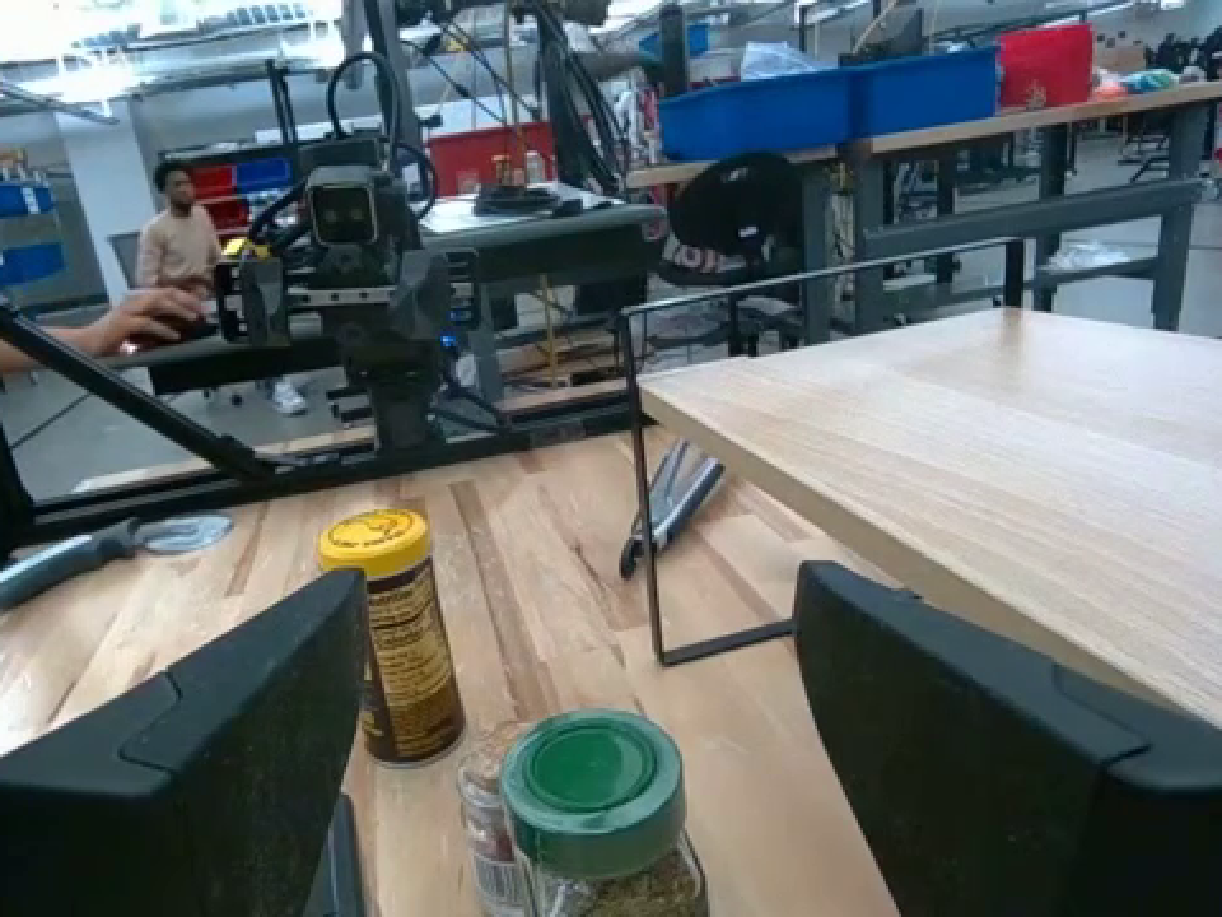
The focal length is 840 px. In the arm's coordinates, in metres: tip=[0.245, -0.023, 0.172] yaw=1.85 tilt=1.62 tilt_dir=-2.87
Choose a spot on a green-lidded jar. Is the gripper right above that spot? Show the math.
Green-lidded jar: at (594, 790)
Going straight down, the gripper lands: below the picture
Offset right in the picture ≈ -0.003 m
Offset up in the picture ≈ 0.062 m
Picture right, in the arm's axes = (cos(yaw), sin(yaw)) = (cos(1.85), sin(1.85)) = (-0.276, 0.961)
Picture up, in the arm's axes = (-sin(yaw), cos(yaw)) = (-0.961, -0.276)
Move = offset right × picture right + offset up × picture up = -0.003 × (-0.276, 0.961) + 0.062 × (-0.961, -0.276) = (-0.059, -0.020) m
New position = tip + move = (0.245, -0.023) + (-0.059, -0.020) = (0.186, -0.043) m
Length of the move = √((-0.059)² + (-0.020)²) = 0.062 m
Lined up (within 0.02 m)? 0.062 ≥ 0.02, so no
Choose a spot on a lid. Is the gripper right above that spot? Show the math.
Lid: at (378, 543)
Going straight down, the gripper lands: below the picture
Offset right in the picture ≈ -0.078 m
Offset up in the picture ≈ 0.220 m
Picture right, in the arm's axes = (cos(yaw), sin(yaw)) = (cos(1.85), sin(1.85)) = (-0.276, 0.961)
Picture up, in the arm's axes = (-sin(yaw), cos(yaw)) = (-0.961, -0.276)
Move = offset right × picture right + offset up × picture up = -0.078 × (-0.276, 0.961) + 0.220 × (-0.961, -0.276) = (-0.190, -0.136) m
New position = tip + move = (0.245, -0.023) + (-0.190, -0.136) = (0.055, -0.159) m
Length of the move = √((-0.190)² + (-0.136)²) = 0.234 m
Lined up (within 0.02 m)? 0.234 ≥ 0.02, so no
